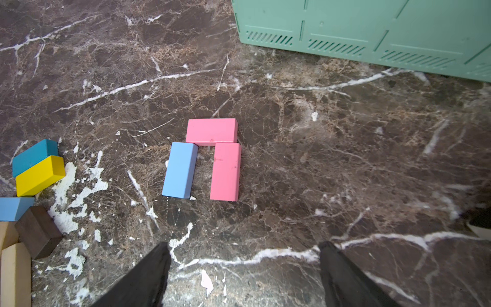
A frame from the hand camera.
Q: Are the gripper fingertips closer than 300 millimetres to the blue block at pixel <178, 180>? True or false?
A: True.
Q: Find which of the dark brown block at pixel <40, 234> and the pink block at pixel <227, 151> is closer to the robot's fingertips.
A: The pink block.
